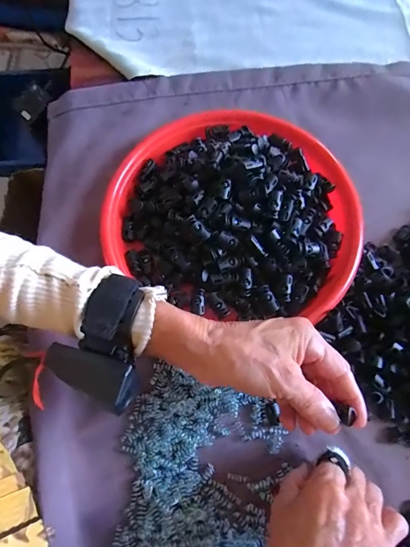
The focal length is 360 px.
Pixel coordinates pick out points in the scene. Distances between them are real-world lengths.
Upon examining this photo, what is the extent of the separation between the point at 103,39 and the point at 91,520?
1.779 feet

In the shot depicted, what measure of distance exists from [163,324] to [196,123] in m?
0.26

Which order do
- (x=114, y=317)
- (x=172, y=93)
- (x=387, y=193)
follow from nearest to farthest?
1. (x=114, y=317)
2. (x=387, y=193)
3. (x=172, y=93)

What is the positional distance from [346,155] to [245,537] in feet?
1.31

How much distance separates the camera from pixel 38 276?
0.26m

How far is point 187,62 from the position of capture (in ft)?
1.51

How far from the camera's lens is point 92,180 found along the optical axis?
40.7 centimetres

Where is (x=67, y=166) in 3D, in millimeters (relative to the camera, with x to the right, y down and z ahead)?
(-160, -124, 414)

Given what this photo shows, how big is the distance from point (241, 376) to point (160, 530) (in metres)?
0.17

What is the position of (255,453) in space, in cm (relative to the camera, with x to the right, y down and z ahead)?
(4.5, 16.1, 31.8)

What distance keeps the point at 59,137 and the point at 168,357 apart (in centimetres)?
32.4

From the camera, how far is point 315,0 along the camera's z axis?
1.618ft

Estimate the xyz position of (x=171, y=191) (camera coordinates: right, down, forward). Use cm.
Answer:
(-3.4, -8.3, 36.4)

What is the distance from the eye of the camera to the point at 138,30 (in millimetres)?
481

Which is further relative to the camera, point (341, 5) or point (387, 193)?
point (341, 5)

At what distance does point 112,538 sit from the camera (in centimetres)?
29.8

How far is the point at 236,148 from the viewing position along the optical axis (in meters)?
0.38

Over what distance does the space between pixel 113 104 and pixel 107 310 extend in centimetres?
30.6

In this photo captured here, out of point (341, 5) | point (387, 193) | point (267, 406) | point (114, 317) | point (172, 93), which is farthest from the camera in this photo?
point (341, 5)

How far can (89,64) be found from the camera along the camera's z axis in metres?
0.47

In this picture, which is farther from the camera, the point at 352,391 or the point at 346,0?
the point at 346,0

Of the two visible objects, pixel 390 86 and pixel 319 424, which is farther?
pixel 390 86

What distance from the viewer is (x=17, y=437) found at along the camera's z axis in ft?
0.93
